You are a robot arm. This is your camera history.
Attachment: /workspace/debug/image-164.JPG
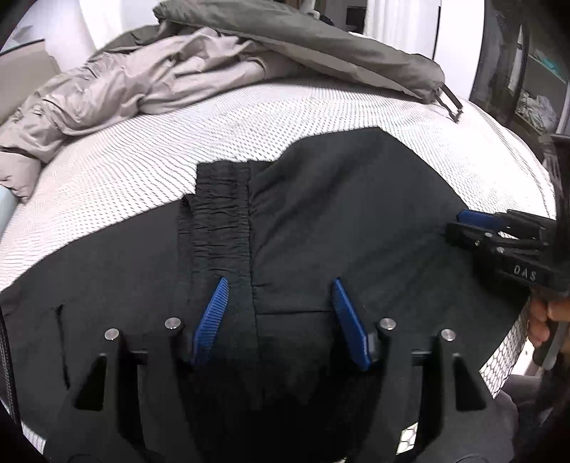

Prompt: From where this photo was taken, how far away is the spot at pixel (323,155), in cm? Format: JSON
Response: {"result_cm": 19.3}

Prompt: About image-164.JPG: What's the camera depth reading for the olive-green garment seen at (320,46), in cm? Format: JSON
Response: {"result_cm": 36.0}

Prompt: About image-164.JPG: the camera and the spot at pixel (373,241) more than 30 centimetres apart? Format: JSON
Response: {"result": false}

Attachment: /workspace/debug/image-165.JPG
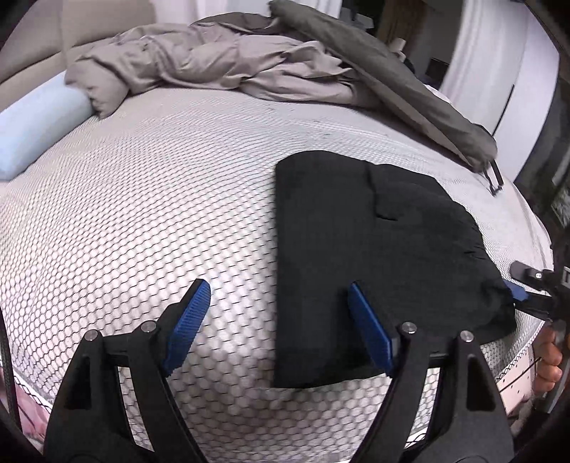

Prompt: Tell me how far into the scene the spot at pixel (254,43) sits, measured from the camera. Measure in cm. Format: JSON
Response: {"result_cm": 49.9}

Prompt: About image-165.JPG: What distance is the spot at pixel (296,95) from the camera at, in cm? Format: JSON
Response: {"result_cm": 52.9}

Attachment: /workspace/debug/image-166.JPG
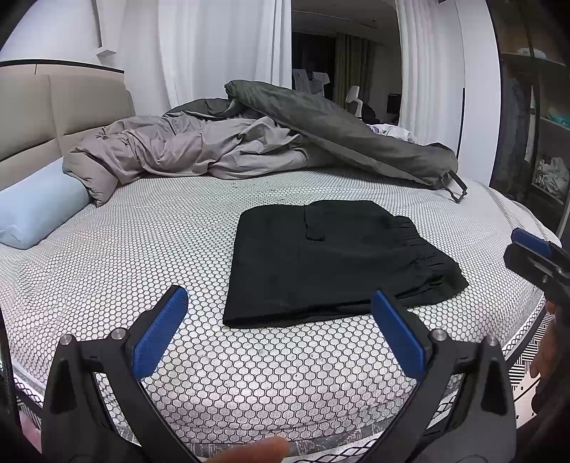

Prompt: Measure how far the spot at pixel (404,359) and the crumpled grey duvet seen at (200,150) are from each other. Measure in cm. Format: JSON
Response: {"result_cm": 81.5}

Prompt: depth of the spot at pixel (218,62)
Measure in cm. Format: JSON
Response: {"result_cm": 169.5}

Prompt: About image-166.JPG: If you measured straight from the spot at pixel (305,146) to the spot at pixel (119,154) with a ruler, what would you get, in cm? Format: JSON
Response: {"result_cm": 70.3}

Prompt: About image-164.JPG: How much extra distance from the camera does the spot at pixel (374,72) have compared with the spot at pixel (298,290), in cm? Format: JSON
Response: {"result_cm": 28.6}

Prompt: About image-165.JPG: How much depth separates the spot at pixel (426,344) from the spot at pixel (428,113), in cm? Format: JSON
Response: {"result_cm": 42.7}

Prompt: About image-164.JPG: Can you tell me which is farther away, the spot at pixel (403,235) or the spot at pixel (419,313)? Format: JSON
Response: {"result": "spot at pixel (403,235)"}

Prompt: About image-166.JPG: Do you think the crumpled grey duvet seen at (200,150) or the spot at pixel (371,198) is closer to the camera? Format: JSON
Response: {"result": "spot at pixel (371,198)"}

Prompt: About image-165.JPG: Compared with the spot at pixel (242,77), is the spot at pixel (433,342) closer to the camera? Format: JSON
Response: {"result": true}

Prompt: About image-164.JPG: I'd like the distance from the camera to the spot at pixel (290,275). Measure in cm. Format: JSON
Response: {"result_cm": 13.3}

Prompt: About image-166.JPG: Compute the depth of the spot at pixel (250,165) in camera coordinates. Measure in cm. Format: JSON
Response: {"result_cm": 71.3}

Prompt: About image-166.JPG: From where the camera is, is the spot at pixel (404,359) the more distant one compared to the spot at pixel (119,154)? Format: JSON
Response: {"result": false}

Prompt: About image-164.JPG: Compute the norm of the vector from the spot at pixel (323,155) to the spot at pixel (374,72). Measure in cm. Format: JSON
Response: {"result_cm": 43.7}

